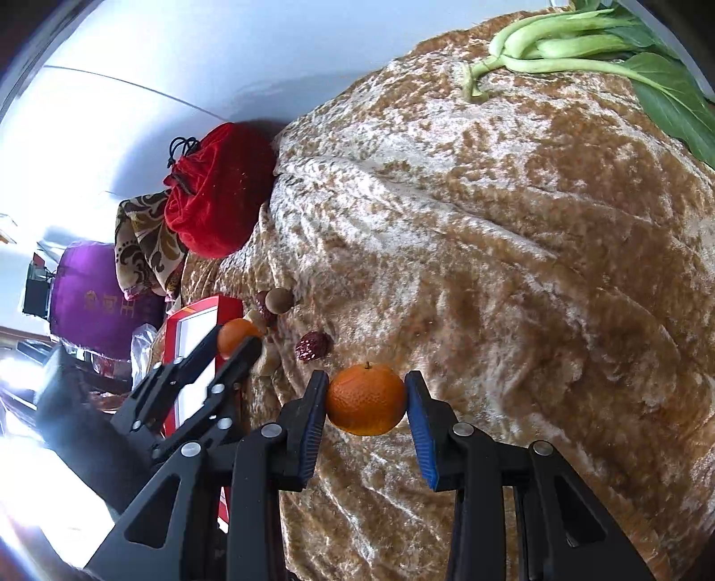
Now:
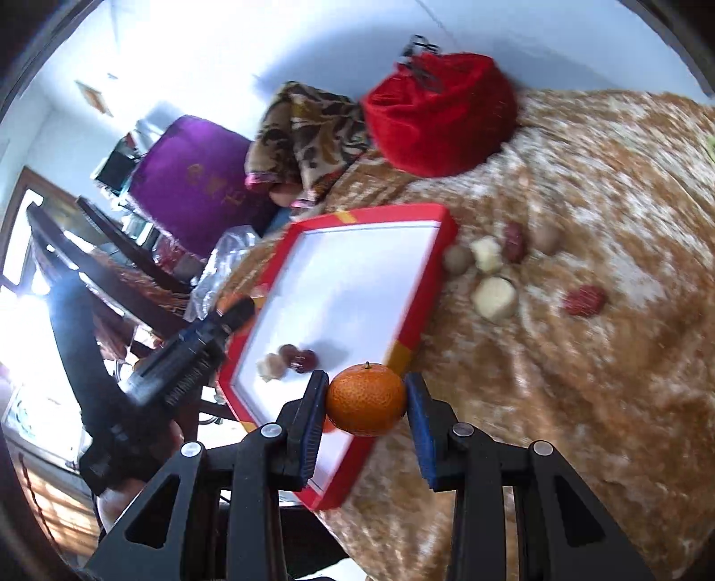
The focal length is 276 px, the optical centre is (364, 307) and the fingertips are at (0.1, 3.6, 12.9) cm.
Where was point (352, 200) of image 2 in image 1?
[194, 289]
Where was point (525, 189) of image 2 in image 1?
[268, 254]
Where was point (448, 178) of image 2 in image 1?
[236, 253]
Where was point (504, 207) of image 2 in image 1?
[259, 276]
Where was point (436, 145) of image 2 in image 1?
[209, 236]
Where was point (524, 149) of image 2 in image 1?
[274, 205]
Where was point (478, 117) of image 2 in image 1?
[225, 202]
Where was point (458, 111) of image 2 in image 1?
[207, 207]
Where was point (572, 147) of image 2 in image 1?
[302, 185]
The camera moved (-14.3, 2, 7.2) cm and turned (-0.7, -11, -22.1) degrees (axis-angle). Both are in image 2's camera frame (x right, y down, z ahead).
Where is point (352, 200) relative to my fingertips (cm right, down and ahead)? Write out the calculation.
Match in image 1: (194, 289)
Lens distortion: too large to triangulate
Estimated depth ~ 33.1 cm
Right of the camera ~ -1.5 cm
Down from the camera ~ -13.4 cm
Offset = (right, down, depth) - fingertips = (-1.5, -13.4, 33.1) - (0.1, 3.6, 12.9) = (-1.6, -17.0, 20.2) cm
Between the fingers? no
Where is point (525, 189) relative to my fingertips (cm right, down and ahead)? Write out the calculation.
Match in image 1: (268, 254)
Lens distortion: too large to triangulate
Estimated depth ~ 17.5 cm
Right of the camera ~ 12.6 cm
Down from the camera ~ -9.2 cm
Offset = (right, down, depth) - fingertips = (12.6, -9.2, 17.5) - (0.1, 3.6, 12.9) = (12.5, -12.8, 4.6) cm
Between the fingers? no
